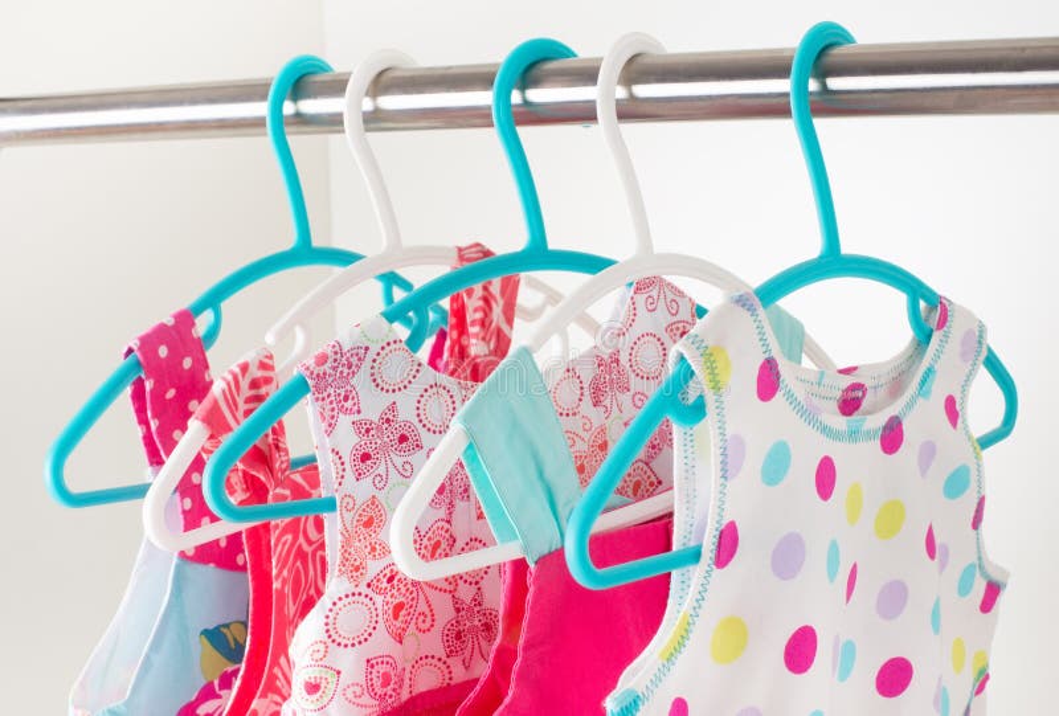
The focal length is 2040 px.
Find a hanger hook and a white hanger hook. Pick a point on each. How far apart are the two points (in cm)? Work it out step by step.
Hanger hook: pixel (809, 131), depth: about 82.6 cm
White hanger hook: pixel (614, 130), depth: about 85.7 cm
Difference in the image plane: about 7.8 cm
Depth difference = 85.7 - 82.6 = 3.1 cm
Total distance = sqrt(difference in the image plane^2 + depth difference^2) = sqrt(7.8^2 + 3.1^2) = 8.4 cm
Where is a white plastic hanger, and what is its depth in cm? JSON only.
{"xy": [557, 327], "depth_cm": 79.9}
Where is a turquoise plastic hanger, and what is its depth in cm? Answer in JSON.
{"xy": [767, 297], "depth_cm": 80.4}
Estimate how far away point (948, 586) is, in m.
0.897
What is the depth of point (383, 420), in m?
0.852
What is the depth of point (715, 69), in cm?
83.7
